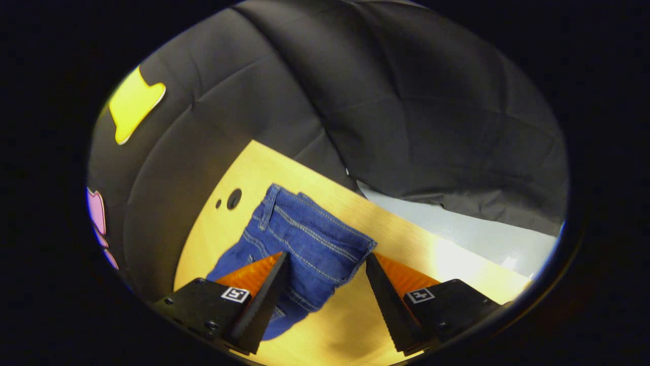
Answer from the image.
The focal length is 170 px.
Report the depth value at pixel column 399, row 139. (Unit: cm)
approximately 38.6 cm
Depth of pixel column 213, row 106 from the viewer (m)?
approximately 0.251 m
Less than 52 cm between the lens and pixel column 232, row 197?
yes
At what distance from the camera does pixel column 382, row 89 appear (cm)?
approximately 28.9 cm
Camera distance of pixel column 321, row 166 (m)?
approximately 0.547 m
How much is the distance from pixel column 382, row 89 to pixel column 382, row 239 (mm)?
approximately 348 mm
